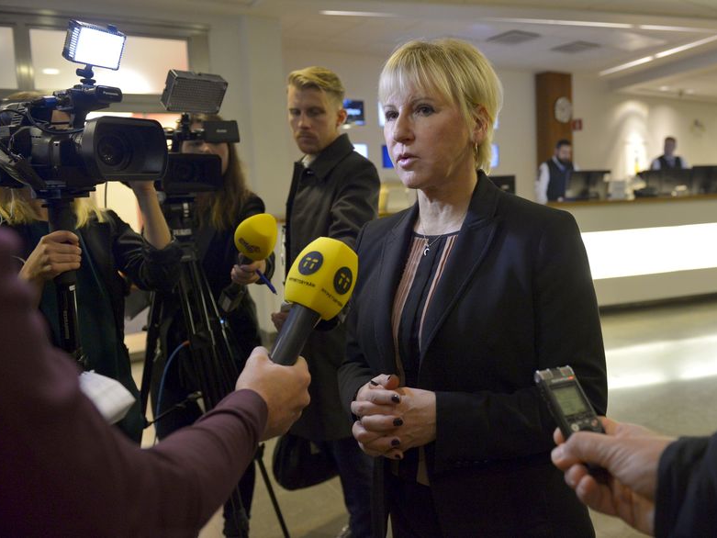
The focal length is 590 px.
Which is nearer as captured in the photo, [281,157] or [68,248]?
[68,248]

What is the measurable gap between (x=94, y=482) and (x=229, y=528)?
1.68 meters

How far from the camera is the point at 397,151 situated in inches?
46.3

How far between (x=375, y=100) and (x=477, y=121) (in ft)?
22.4

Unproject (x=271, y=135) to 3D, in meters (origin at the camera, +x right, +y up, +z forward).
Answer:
(-0.82, 1.25, 5.49)

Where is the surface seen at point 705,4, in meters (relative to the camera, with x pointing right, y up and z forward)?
(3.77, 2.88, 6.41)

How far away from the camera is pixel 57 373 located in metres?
0.51

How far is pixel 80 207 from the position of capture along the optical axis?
5.05ft

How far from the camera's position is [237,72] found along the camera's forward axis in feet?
17.7

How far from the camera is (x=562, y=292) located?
102 centimetres

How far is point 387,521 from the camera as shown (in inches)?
46.8

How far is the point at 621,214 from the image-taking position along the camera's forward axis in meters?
5.42

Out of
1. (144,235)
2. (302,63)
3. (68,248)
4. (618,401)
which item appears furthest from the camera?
(302,63)

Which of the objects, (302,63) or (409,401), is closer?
(409,401)

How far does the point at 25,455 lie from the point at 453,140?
2.94ft

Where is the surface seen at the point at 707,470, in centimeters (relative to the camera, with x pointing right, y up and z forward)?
(37, -21, 62)

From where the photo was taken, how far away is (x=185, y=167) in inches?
65.7

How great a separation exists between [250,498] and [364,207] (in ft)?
3.55

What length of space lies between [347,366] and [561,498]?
49cm

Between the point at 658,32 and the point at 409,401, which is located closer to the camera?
the point at 409,401

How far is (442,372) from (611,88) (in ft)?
34.5

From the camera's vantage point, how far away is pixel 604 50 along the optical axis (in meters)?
7.90

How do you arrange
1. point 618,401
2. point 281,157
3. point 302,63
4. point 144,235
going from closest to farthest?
point 144,235
point 618,401
point 281,157
point 302,63
